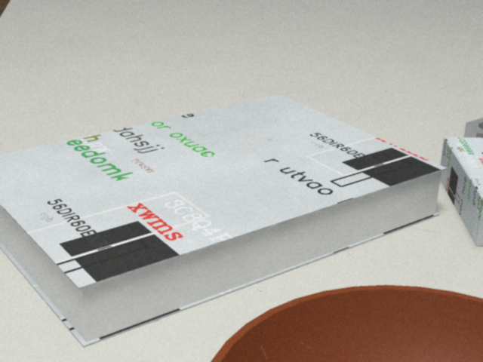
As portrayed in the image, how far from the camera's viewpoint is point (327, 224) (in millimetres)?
381

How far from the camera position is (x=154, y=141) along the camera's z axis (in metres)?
0.445

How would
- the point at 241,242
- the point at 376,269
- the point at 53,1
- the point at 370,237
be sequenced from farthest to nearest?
the point at 53,1
the point at 370,237
the point at 376,269
the point at 241,242

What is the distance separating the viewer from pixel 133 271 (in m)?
0.317

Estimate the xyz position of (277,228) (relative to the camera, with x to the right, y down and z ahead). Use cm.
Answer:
(1.7, 2.2, 36.1)

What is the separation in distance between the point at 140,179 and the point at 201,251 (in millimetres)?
75

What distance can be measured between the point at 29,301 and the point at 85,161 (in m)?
0.097

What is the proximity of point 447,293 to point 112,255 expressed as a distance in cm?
13.8

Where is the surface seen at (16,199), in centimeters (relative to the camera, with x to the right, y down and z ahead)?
(-10.9, 0.9, 37.4)

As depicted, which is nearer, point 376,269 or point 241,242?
point 241,242

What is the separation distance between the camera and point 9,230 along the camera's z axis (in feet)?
1.226

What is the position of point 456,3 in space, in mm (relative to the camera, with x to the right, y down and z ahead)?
(265, -219, 952)

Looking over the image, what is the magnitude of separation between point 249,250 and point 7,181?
0.432 ft

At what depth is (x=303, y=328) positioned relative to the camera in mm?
282

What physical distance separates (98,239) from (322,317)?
11.0 cm

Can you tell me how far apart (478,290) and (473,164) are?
92 millimetres

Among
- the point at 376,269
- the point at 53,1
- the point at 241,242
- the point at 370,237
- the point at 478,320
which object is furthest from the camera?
the point at 53,1

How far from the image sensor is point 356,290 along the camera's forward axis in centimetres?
29.0

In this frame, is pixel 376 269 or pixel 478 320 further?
pixel 376 269

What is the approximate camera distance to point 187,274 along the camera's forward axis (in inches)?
13.30

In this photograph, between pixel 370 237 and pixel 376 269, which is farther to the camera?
pixel 370 237

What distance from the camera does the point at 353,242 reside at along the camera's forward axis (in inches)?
15.66

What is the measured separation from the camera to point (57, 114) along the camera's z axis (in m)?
0.566
